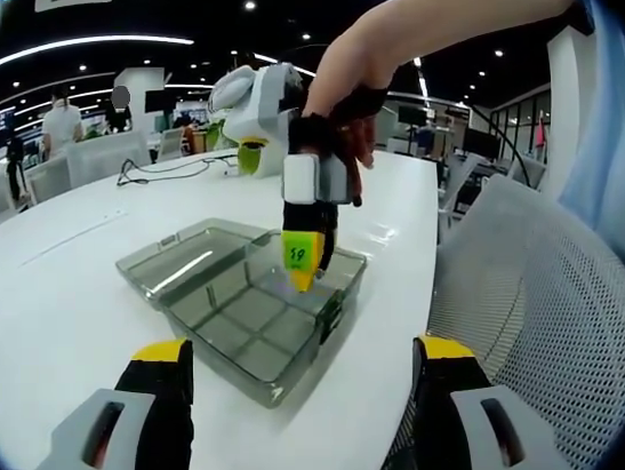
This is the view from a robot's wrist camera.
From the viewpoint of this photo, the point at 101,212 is 41 centimeters away.
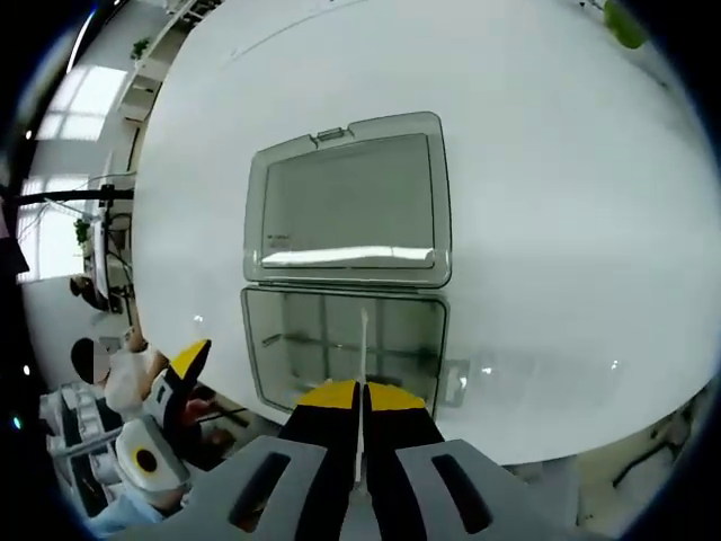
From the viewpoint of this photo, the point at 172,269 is 32 centimeters away.
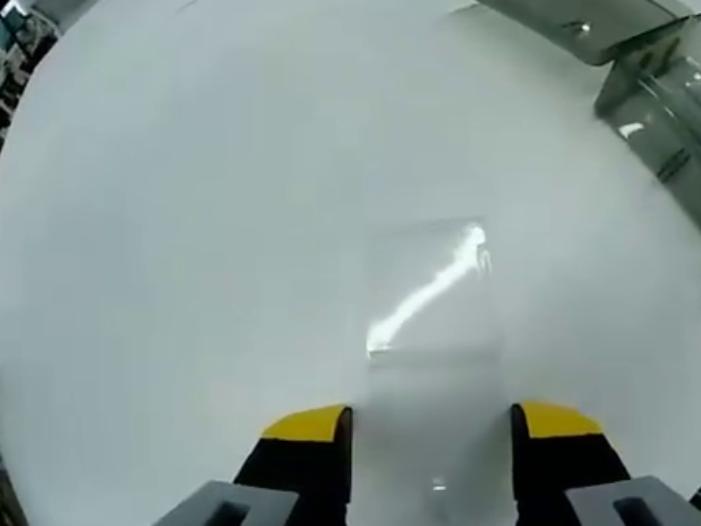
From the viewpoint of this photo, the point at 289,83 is 19 centimeters away.
